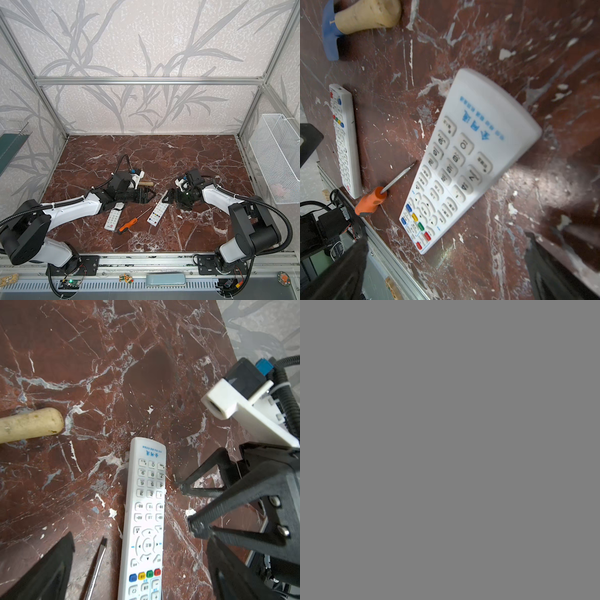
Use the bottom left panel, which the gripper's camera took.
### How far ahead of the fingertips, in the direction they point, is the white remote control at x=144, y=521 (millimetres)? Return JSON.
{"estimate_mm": 71}

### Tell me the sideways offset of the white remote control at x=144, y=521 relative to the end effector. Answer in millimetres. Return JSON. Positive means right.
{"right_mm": 7}

